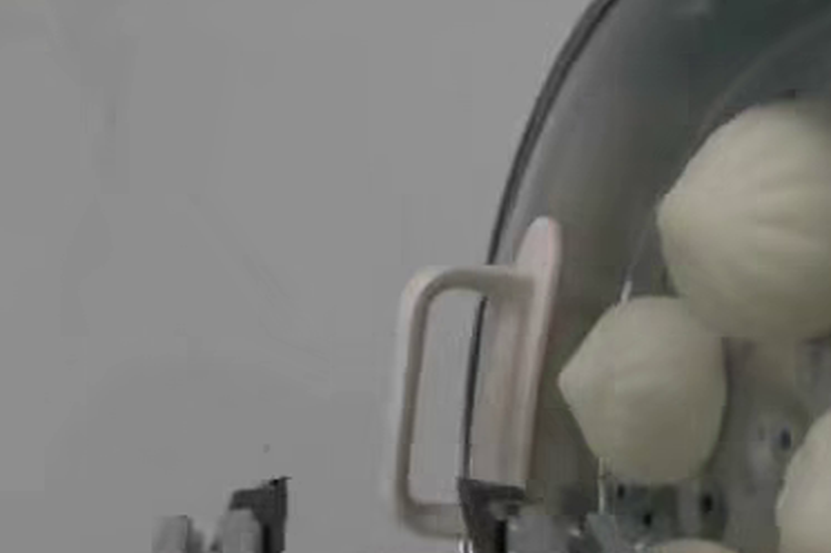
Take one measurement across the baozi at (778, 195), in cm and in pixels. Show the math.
Actual size: about 7.3 cm
Edges: (763, 340), (789, 100)
Apparent size = sqrt((789 - 763)^2 + (340 - 100)^2) = 241 px
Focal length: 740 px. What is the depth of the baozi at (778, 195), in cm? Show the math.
Distance from the camera = focal length * actual size / apparent size = 740 * 7.3 / 241 = 22.4 cm
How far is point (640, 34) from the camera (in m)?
0.253
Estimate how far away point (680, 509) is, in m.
0.286
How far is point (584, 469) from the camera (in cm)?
33.9
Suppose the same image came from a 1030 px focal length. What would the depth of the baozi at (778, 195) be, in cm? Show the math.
Distance from the camera = focal length * actual size / apparent size = 1030 * 7.3 / 241 = 31.2 cm
